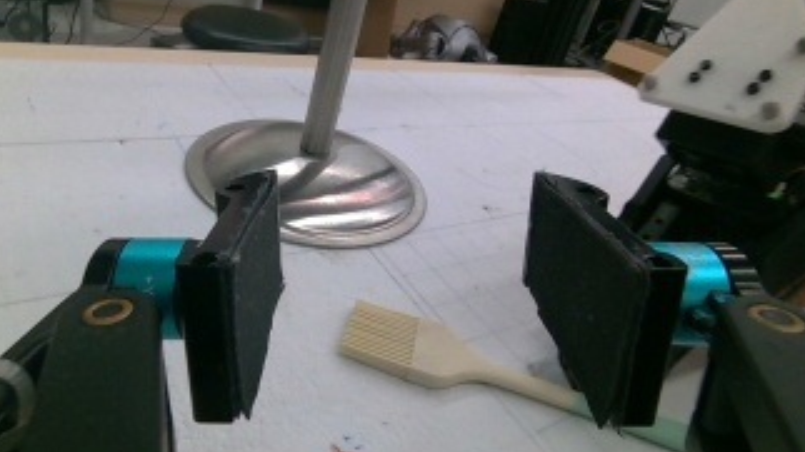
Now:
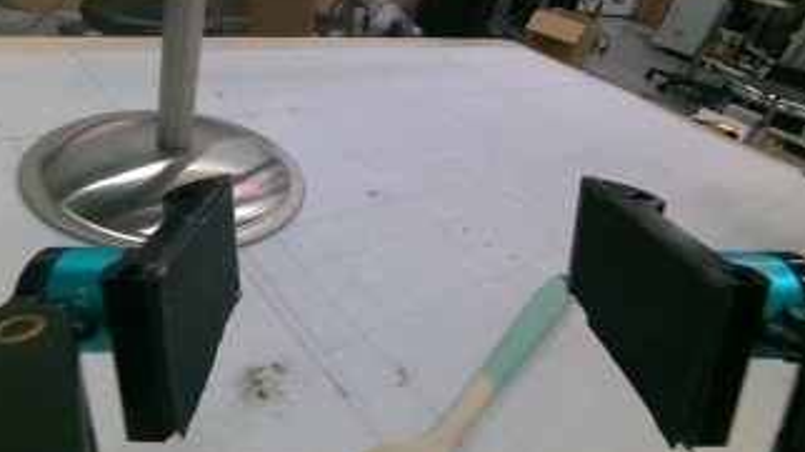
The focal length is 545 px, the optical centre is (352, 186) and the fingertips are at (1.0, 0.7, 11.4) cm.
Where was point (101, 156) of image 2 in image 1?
[251, 156]
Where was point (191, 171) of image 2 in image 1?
[325, 173]
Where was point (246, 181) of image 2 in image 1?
[375, 187]
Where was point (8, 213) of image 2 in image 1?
[183, 200]
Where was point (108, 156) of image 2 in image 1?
[258, 157]
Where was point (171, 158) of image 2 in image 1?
[309, 162]
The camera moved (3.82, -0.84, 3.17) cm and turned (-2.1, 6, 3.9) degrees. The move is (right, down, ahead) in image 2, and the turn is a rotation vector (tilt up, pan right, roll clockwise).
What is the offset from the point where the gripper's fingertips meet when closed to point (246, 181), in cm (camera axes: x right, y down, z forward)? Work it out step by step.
Same point in image 1: (375, 187)
Lens distortion: small
Corrected for the turn = (375, 187) rotated by (2.1, -6, -3.9) degrees = (317, 167)
Parallax in x = 317 − 246 = 71 px
Pixels from centre = 317 − 352 = -35 px
Depth = (focal length × move right − pixels from centre × move ahead) ÷ parallax = (545 × 3.82 − (-35) × 3.17) ÷ 71 = (2081.9 − (-110.95)) ÷ 71 = 2192.85 ÷ 71 = 30.9 cm
Right of the camera = (x − centre x) × depth ÷ focal length = (246 − 352) × 30.9 ÷ 545 = -6.0 cm
Down from the camera = (y − centre y) × depth ÷ focal length = (181 − 186) × 30.9 ÷ 545 = -0.3 cm
From the fingertips = (right, down, depth) − fingertips = (-6.0, -0.3, 30.9) − (1.0, 0.7, 11.4) = (-7.0, -1.0, 19.5) cm
Would closing now pinch that exact spot? no
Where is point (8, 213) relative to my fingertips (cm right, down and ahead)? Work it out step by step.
Same point in image 1: (183, 200)
Lens distortion: small
Corrected for the turn = (183, 200) rotated by (2.1, -6, -3.9) degrees = (119, 194)
Parallax in x = 119 − 8 = 111 px
Pixels from centre = 119 − 352 = -233 px
Depth = (focal length × move right − pixels from centre × move ahead) ÷ parallax = (545 × 3.82 − (-233) × 3.17) ÷ 111 = (2081.9 − (-738.61)) ÷ 111 = 2820.51 ÷ 111 = 25.4 cm
Right of the camera ≈ -16.2 cm
Down from the camera ≈ 1.3 cm
From the fingertips = (right, down, depth) − fingertips = (-16.2, 1.3, 25.4) − (1.0, 0.7, 11.4) = (-17.2, 0.6, 14.0) cm
Would closing now pinch that exact spot? no
